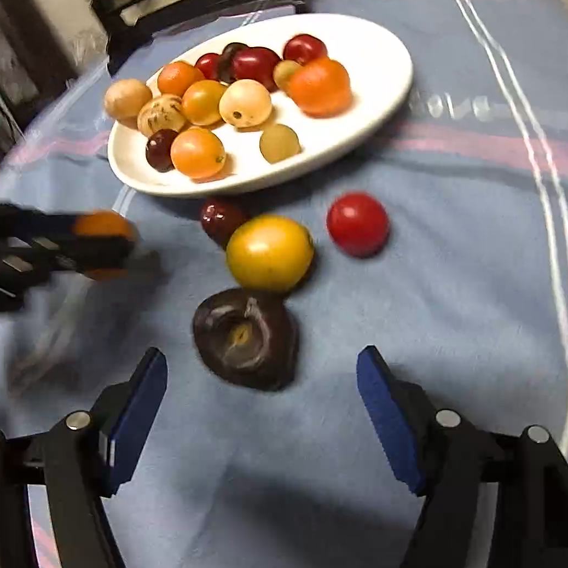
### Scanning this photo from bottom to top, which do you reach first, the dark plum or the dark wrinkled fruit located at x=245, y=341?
the dark wrinkled fruit

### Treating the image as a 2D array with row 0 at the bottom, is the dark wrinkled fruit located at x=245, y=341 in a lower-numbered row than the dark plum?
yes

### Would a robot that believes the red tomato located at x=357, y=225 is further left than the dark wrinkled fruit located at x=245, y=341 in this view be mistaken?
yes

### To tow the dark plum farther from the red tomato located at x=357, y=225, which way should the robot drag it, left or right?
left

